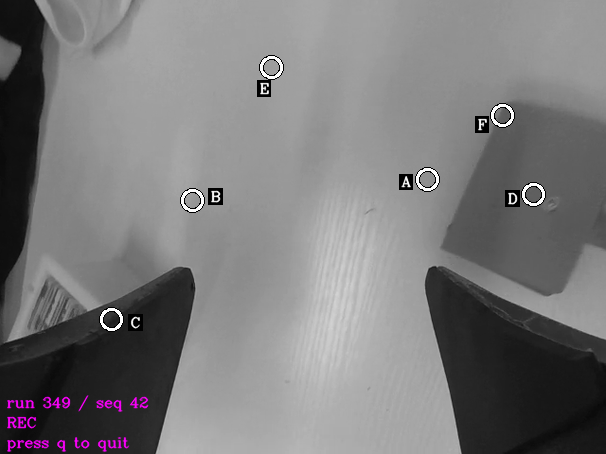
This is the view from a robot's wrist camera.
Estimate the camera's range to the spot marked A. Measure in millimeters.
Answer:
290 mm
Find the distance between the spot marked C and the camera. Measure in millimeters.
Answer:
96 mm
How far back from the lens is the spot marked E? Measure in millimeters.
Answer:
337 mm
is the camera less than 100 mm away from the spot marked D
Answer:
No
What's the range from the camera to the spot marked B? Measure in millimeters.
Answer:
374 mm
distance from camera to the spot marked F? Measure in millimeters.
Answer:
261 mm
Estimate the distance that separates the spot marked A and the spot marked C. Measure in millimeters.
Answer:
242 mm
